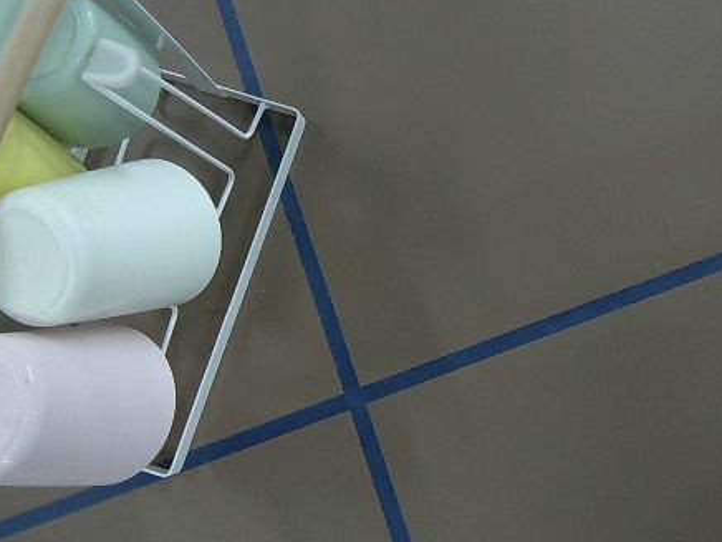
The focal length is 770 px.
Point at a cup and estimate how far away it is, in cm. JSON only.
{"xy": [111, 241], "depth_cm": 32.5}
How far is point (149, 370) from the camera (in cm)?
35.8
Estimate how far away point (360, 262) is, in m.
0.461
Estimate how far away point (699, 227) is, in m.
0.447
